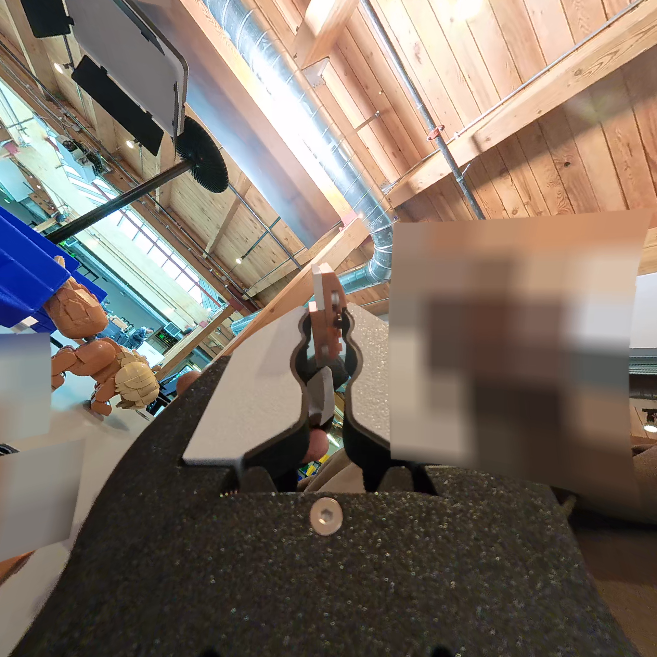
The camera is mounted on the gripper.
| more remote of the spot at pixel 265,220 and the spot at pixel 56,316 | spot at pixel 265,220 |
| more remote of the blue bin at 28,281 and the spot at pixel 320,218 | spot at pixel 320,218 |
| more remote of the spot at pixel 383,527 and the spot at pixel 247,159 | spot at pixel 247,159 |
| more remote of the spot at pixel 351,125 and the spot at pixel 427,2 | spot at pixel 351,125 |
